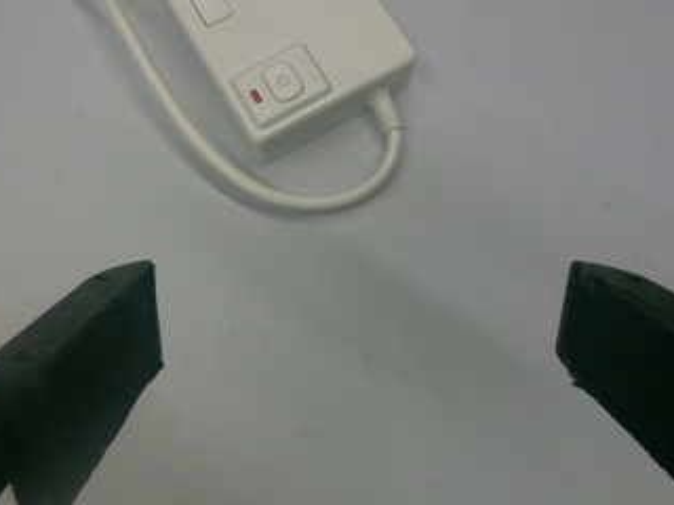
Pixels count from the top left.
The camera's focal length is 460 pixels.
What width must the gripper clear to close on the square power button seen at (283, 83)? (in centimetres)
3.6

